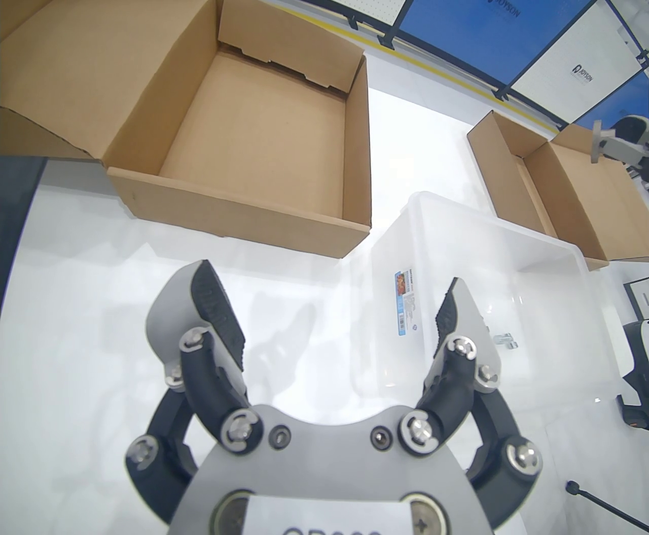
How far does the camera sit from the surface at (282, 132)?

32.6 cm

Of the surface at (485, 393) and the surface at (447, 26), which one is farther from the camera?

the surface at (447, 26)

Which one is deeper in the image, the surface at (99, 126) or the surface at (125, 24)?

the surface at (125, 24)

Find the depth of the surface at (116, 106).

19.1 cm

depth of the surface at (88, 237)

20.7 cm

Based on this photo, what's the distance between the surface at (485, 393) and the surface at (447, 26)?

268.5 cm

I need the actual distance from the surface at (116, 106) to the surface at (282, 132), not the on-screen one.

18.8 cm

Calculate the distance from the surface at (88, 237) to the surface at (99, 126).

9.5 cm

